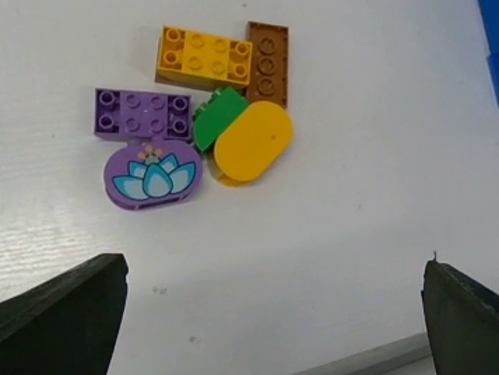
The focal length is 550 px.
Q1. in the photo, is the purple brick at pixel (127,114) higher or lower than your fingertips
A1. Higher

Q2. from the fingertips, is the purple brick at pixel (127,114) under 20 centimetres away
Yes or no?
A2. No

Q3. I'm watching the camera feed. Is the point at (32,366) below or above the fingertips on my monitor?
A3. Below

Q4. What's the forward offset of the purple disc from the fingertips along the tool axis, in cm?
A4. 16.0 centimetres

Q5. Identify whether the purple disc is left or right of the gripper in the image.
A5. Left

